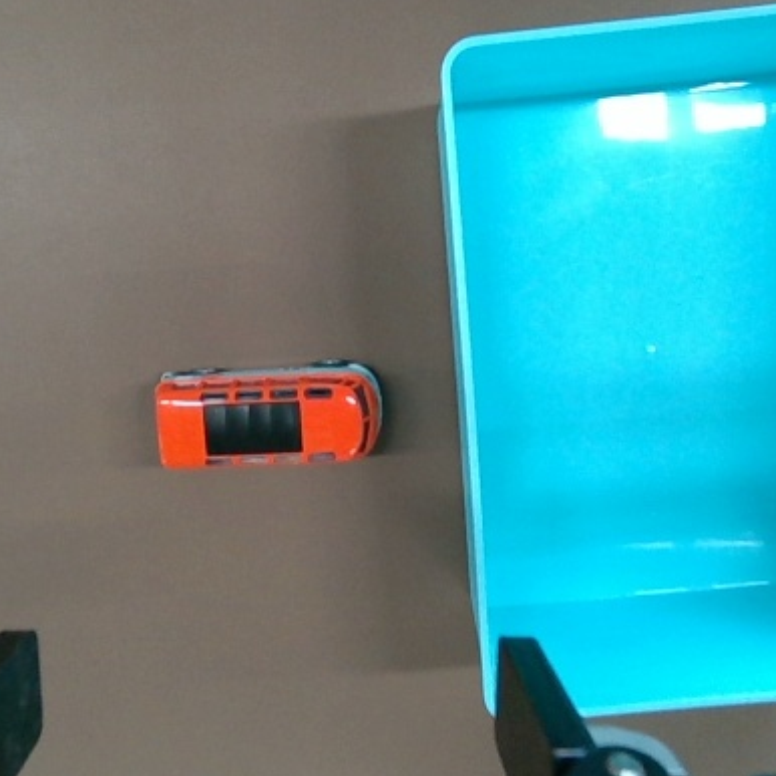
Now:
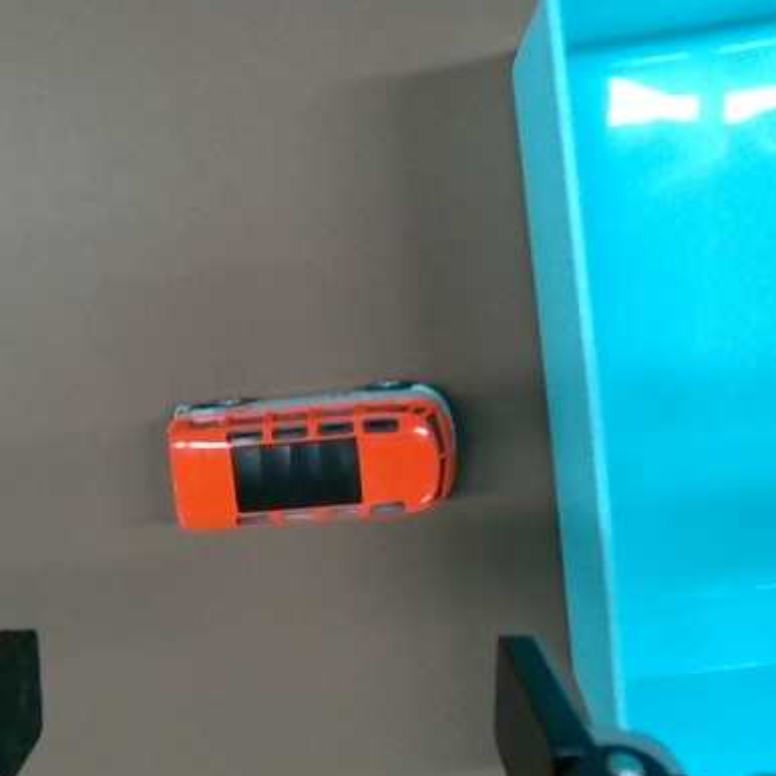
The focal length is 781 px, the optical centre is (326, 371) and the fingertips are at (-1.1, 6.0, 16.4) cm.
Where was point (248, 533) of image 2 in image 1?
[215, 473]
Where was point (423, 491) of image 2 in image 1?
[350, 445]
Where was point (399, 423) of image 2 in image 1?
[332, 392]
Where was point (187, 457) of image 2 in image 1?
[169, 412]
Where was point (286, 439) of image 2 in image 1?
[246, 400]
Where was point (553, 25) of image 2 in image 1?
[446, 103]
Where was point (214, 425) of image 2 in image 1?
[191, 387]
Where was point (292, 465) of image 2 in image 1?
[249, 420]
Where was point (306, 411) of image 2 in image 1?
[263, 380]
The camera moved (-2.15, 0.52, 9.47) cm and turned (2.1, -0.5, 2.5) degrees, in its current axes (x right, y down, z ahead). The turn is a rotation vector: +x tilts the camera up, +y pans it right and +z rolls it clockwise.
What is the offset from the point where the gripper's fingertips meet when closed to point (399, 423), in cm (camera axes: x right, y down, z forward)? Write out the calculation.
Match in image 1: (332, 392)
Lens distortion: small
Corrected for the turn = (332, 392) rotated by (-2.1, 0.5, -2.5) degrees = (340, 420)
Disparity in x = 340 − 399 = -59 px
Pixels from centre = 340 − 326 = 14 px
Depth = (focal length × move right − pixels from centre × move ahead) / disparity = (781 × (-2.15) − 14 × 9.47) / (-59) = (-1679.15 − 132.58) / (-59) = -1811.73 / (-59) = 30.7 cm
Right of the camera = (x − centre x) × depth / focal length = (399 − 326) × 30.7 / 781 = 2.9 cm
Down from the camera = (y − centre y) × depth / focal length = (423 − 371) × 30.7 / 781 = 2.0 cm
From the fingertips = (right, down, depth) − fingertips = (2.9, 2.0, 30.7) − (-1.1, 6.0, 16.4) = (4.0, -4.0, 14.3) cm
Would closing now pinch that exact spot? no
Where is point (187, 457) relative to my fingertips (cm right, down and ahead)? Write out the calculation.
Match in image 1: (169, 412)
Lens distortion: small, but the point shifts too little to triangulate reliably
Depth by eye ≈ 31.2 cm
Right of the camera = (x − centre x) × depth / focal length = (187 − 326) × 31.2 / 781 = -5.6 cm
Down from the camera = (y − centre y) × depth / focal length = (457 − 371) × 31.2 / 781 = 3.4 cm
From the fingertips = (right, down, depth) − fingertips = (-5.6, 3.4, 31.2) − (-1.1, 6.0, 16.4) = (-4.5, -2.6, 14.8) cm
Would closing now pinch that exact spot? no
